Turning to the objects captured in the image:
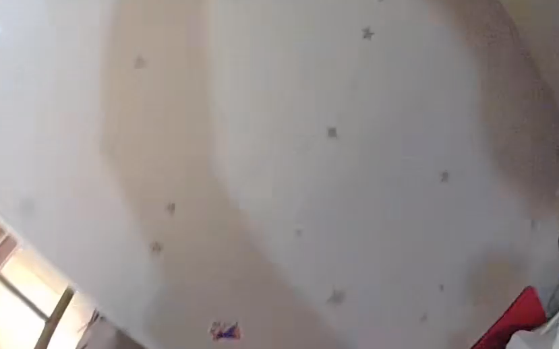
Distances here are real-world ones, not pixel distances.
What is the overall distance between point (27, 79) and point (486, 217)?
53.8 cm

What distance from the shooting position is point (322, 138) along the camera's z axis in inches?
15.94

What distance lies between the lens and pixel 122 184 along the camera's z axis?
1.215ft

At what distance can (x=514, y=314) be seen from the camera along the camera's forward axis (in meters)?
0.53

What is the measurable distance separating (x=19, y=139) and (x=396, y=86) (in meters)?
0.38

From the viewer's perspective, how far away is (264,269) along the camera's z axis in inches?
16.75

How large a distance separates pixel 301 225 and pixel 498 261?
0.30 meters

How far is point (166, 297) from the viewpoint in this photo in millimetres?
404

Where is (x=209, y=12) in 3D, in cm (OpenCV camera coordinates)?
(-5.9, -14.8, 35.4)

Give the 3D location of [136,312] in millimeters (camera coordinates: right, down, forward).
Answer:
(-147, 147, 403)

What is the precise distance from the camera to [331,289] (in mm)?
448

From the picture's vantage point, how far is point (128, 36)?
342 mm

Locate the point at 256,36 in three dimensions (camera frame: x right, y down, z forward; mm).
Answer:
(-17, -127, 370)

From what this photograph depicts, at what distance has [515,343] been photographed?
496mm

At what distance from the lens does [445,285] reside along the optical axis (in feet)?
1.61
